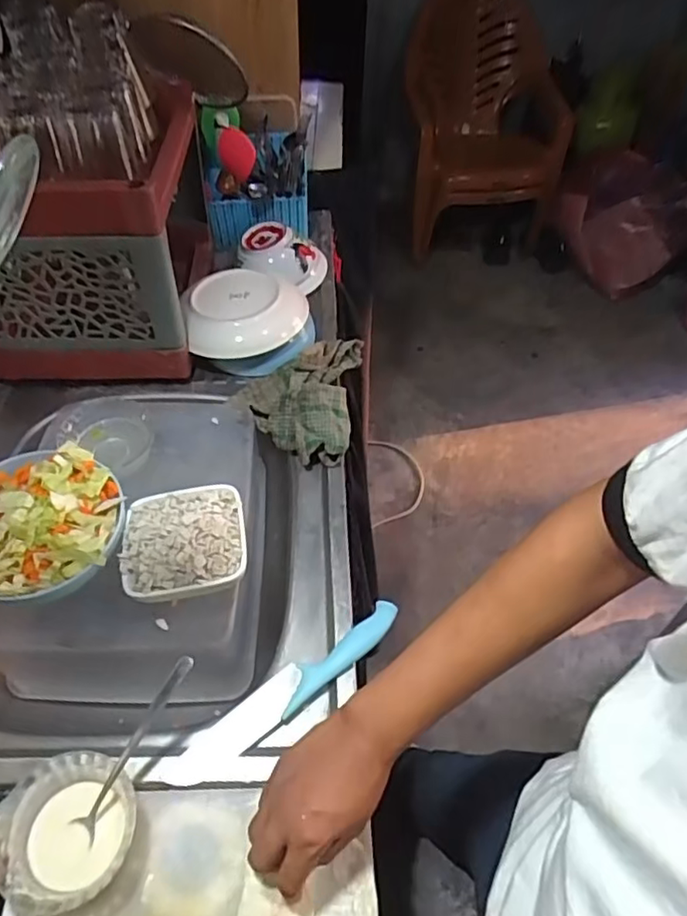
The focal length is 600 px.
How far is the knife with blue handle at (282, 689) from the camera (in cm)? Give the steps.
Endpoints: (165, 784), (397, 607)
Actual size ≈ 27.8 cm
Size in the image = √((397 − 165)² + (784 − 607)²) = 292 px
Distance = focal length × actual size ÷ size in the image = 600 × 27.8 ÷ 292 = 57.1 cm
